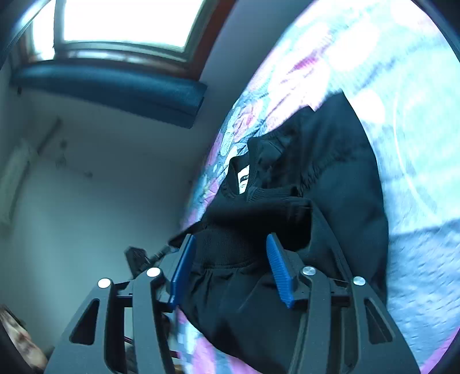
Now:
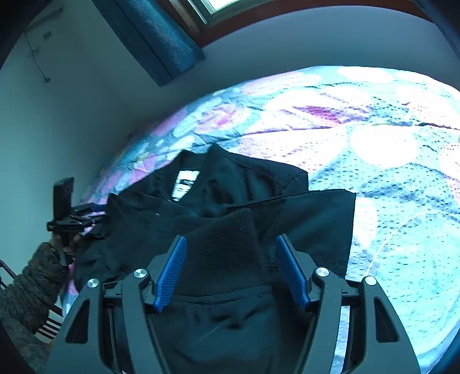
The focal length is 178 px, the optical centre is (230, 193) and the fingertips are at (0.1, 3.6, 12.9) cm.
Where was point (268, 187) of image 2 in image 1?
[293, 135]
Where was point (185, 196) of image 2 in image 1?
[247, 187]
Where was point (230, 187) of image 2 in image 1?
[272, 154]
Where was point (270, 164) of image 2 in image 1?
[289, 121]
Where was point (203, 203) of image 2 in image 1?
[260, 179]
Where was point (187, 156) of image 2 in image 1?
[238, 160]
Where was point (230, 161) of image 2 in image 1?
[264, 140]
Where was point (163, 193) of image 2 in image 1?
[232, 196]
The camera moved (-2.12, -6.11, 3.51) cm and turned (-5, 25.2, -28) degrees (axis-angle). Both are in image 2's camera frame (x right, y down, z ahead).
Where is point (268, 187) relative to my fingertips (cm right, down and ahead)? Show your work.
Match in image 1: (293, 135)
Lens distortion: small
With the camera's turn undone = (293, 135) rotated by (5, -25.2, 28) degrees = (238, 140)
Disparity in y = 140 - 187 = -47 px
Pixels from centre = 140 - 193 = -53 px
Depth = (focal length * move down - pixels from centre * move ahead) / disparity = (178 * (-6.11) - (-53) * 3.51) / (-47) = (-1087.58 - (-186.03)) / (-47) = -901.55 / (-47) = 19.2 cm
Right of the camera = (x - centre x) * depth / focal length = (268 - 230) * 19.2 / 178 = 4.1 cm
Down from the camera = (y - centre y) * depth / focal length = (187 - 193) * 19.2 / 178 = -0.6 cm
Offset = (right, down, depth) - fingertips = (4.1, -0.6, 19.2) - (0.1, 3.6, 12.9) = (4.0, -4.2, 6.3) cm
Between the fingers? no
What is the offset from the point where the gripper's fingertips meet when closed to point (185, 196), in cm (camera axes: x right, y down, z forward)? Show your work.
Match in image 1: (247, 187)
Lens distortion: small
With the camera's turn undone = (247, 187) rotated by (5, -25.2, 28) degrees = (174, 160)
Disparity in y = 160 - 196 = -36 px
Pixels from centre = 160 - 193 = -33 px
Depth = (focal length * move down - pixels from centre * move ahead) / disparity = (178 * (-6.11) - (-33) * 3.51) / (-36) = (-1087.58 - (-115.83)) / (-36) = -971.75 / (-36) = 27.0 cm
Right of the camera: about -7.1 cm
Down from the camera: about 0.4 cm
Offset = (right, down, depth) - fingertips = (-7.1, 0.4, 27.0) - (0.1, 3.6, 12.9) = (-7.2, -3.2, 14.1) cm
Between the fingers? no
